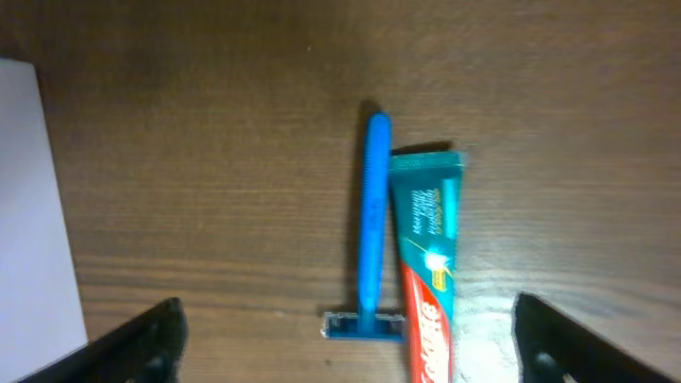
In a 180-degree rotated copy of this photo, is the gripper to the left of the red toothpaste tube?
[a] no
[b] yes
[a] no
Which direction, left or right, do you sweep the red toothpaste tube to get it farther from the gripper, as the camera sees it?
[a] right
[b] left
[a] right
